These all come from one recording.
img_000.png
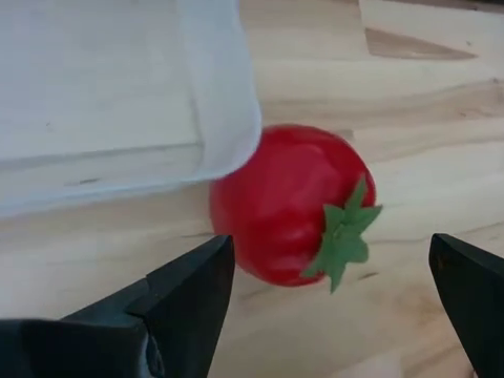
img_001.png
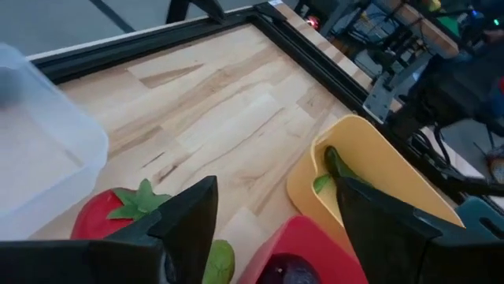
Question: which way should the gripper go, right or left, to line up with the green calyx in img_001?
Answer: Left.

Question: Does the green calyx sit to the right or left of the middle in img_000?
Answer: Right.

